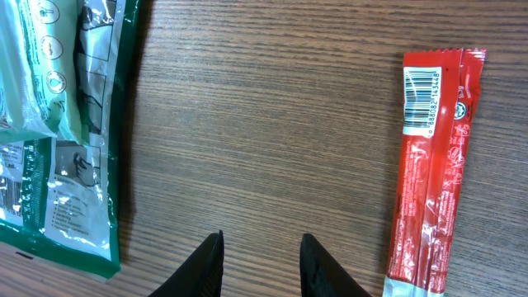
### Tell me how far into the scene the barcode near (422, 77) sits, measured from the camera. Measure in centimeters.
12.5 centimeters

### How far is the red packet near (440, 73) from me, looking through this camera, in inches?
4.8 inches

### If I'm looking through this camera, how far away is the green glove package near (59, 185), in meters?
0.203 meters

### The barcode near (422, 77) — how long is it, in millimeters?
32 millimeters

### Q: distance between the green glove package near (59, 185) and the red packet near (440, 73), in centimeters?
25.9 centimeters

